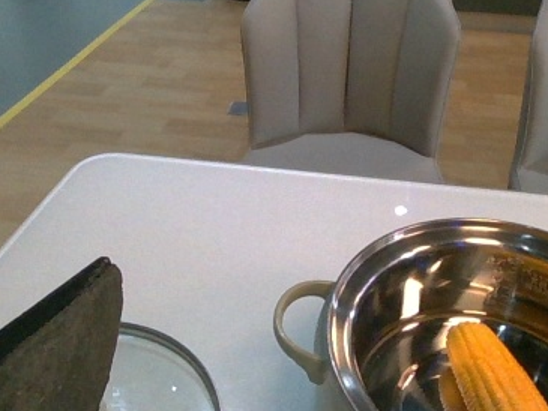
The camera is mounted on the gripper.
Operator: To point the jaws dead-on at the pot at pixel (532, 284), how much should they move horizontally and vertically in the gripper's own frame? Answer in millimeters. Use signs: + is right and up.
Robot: [164, -246]
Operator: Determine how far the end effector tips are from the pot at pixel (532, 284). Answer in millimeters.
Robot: 404
